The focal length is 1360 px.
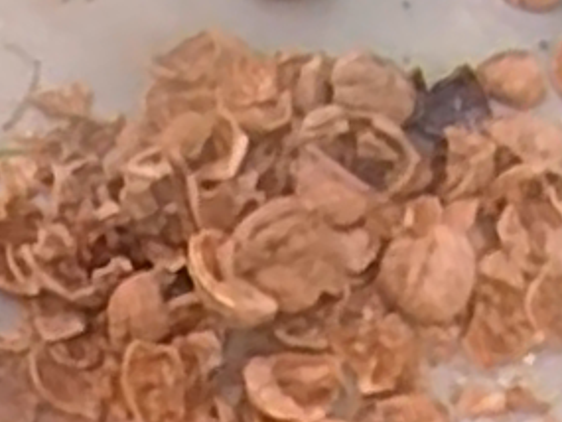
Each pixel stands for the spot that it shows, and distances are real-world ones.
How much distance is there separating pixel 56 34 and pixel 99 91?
0.032 m

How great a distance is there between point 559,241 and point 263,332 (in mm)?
107

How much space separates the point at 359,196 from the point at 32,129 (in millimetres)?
119

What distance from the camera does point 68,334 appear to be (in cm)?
42.3

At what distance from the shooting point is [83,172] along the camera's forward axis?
0.448 m

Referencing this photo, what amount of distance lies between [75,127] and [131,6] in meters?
0.061

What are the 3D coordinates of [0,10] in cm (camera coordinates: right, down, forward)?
(-10.3, -7.3, 50.1)

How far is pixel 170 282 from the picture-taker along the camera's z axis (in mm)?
427

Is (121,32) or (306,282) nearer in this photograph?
(306,282)

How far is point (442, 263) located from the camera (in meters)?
0.426

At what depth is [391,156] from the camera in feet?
1.459

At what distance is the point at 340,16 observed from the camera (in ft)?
1.691

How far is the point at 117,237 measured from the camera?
420 mm

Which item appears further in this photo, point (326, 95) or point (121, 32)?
point (121, 32)

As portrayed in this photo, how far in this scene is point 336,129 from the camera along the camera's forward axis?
445mm

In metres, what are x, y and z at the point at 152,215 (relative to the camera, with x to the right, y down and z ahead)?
(-0.041, 0.002, 0.433)

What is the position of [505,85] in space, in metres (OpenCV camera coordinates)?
(0.081, -0.045, 0.499)

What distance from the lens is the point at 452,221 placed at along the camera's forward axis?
0.446 metres

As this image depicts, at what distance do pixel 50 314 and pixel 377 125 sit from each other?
122mm

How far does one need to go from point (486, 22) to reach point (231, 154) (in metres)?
0.130
